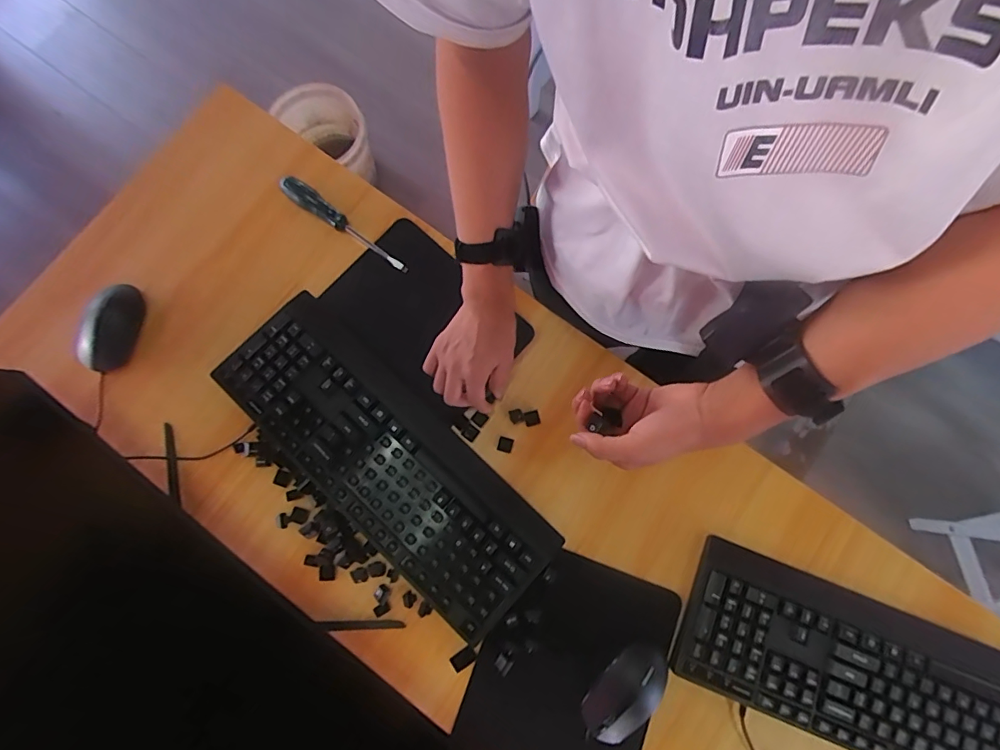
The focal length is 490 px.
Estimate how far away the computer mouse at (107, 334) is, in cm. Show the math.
Opposite edges: (127, 283), (96, 372)
True size across the view: about 11.9 cm
Apparent size = sqrt((127 - 96)^2 + (372 - 283)^2) = 94 px
Depth = focal length * true size / apparent size = 490 * 11.9 / 94 = 62.0 cm
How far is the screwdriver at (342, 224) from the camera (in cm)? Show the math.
Opposite edges: (281, 179), (405, 272)
True size across the view: about 20.2 cm
Apparent size = sqrt((405 - 281)^2 + (272 - 179)^2) = 155 px
Depth = focal length * true size / apparent size = 490 * 20.2 / 155 = 63.9 cm
